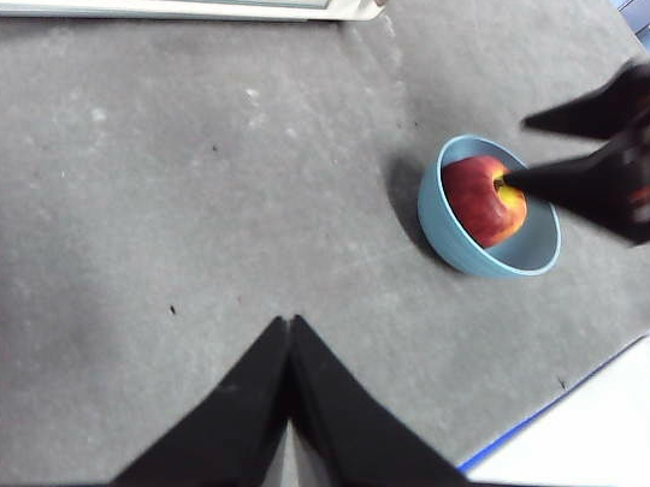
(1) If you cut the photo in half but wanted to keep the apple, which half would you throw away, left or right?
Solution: Left
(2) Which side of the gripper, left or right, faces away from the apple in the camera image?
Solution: Left
